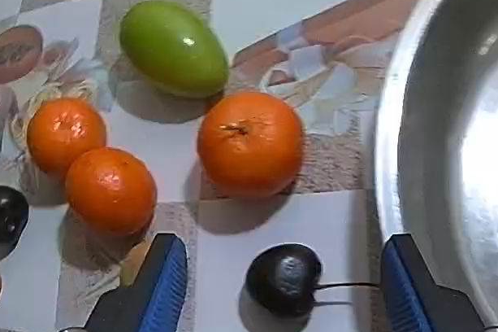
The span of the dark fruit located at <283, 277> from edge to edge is 2.3 centimetres.
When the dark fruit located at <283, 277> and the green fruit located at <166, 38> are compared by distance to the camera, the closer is the dark fruit.
